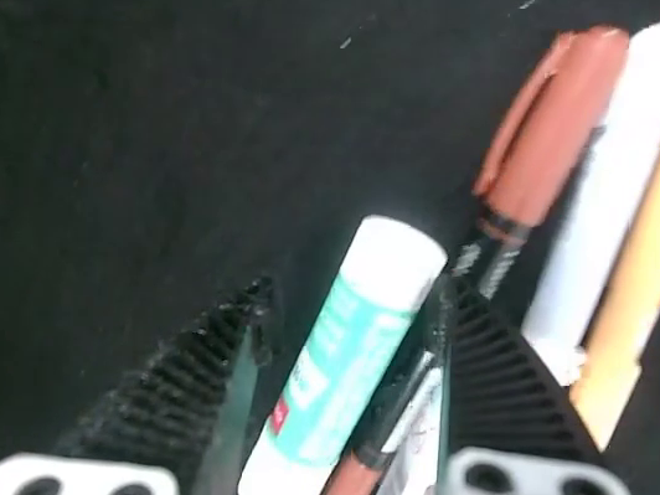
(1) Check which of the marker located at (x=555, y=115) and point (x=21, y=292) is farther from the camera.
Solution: The more distant is point (x=21, y=292).
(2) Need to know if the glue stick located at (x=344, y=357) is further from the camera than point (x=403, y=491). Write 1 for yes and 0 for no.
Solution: 0
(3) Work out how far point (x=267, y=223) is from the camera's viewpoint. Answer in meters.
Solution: I'd estimate 0.130 m.
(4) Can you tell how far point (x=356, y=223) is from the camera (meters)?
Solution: 0.130 m or so.
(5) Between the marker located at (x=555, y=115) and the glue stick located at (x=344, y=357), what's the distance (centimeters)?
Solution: I'd say 6.6 cm.
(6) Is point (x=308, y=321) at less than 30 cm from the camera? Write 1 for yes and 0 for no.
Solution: 1
